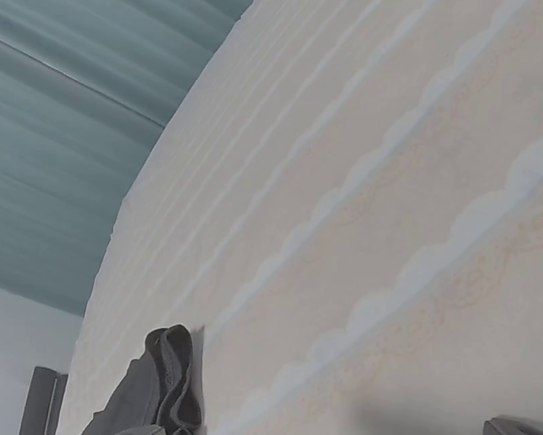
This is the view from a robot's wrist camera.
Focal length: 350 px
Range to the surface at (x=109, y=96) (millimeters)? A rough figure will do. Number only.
1552
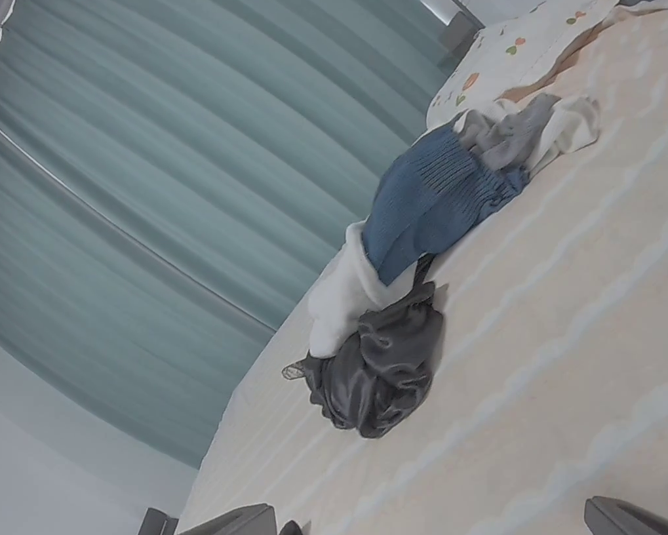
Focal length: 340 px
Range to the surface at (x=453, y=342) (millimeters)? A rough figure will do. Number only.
281
